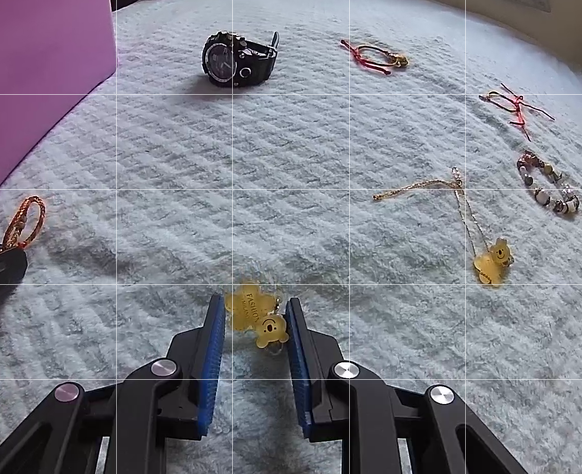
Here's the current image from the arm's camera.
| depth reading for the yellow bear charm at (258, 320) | 11.6 centimetres. |
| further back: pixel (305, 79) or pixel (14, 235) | Pixel (305, 79). |
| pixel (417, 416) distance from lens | 6.5 centimetres. |
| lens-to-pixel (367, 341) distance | 12.4 centimetres. |
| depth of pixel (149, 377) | 6.7 centimetres. |
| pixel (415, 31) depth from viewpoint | 45.1 centimetres. |
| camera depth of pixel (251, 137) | 20.6 centimetres. |
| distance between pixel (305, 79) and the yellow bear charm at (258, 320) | 24.0 centimetres. |
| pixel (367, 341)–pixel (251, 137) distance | 14.9 centimetres. |
